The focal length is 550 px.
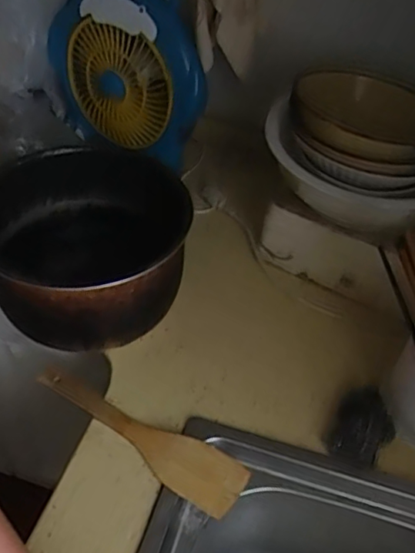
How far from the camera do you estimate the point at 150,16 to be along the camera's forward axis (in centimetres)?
69.0

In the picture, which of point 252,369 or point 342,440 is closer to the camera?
point 342,440

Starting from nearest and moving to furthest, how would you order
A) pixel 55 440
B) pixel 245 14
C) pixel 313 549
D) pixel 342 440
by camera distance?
1. pixel 342 440
2. pixel 313 549
3. pixel 245 14
4. pixel 55 440

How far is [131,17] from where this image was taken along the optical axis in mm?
698

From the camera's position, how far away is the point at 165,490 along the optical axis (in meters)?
0.522

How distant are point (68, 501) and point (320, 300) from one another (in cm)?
37.9

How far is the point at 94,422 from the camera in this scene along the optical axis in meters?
0.573

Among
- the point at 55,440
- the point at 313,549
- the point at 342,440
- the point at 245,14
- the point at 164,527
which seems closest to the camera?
the point at 164,527

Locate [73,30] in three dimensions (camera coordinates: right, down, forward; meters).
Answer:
(-0.180, -0.332, 0.760)

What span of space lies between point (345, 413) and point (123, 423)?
229 mm

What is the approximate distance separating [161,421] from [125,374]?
0.237 ft

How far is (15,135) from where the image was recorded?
64.9 centimetres

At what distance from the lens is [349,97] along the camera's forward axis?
66.8cm

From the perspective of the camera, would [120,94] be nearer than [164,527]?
No

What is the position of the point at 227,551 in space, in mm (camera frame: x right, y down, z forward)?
(23, 309, 623)

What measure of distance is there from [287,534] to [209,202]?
0.453 meters

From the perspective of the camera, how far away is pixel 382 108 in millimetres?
661

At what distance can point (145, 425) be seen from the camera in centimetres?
57.0

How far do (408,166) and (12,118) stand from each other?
44.3 centimetres

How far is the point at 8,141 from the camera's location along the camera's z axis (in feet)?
2.093

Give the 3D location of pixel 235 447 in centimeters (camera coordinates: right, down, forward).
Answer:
(2.9, 17.4, 56.1)

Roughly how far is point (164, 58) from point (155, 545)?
0.565 m

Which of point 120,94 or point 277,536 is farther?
point 120,94
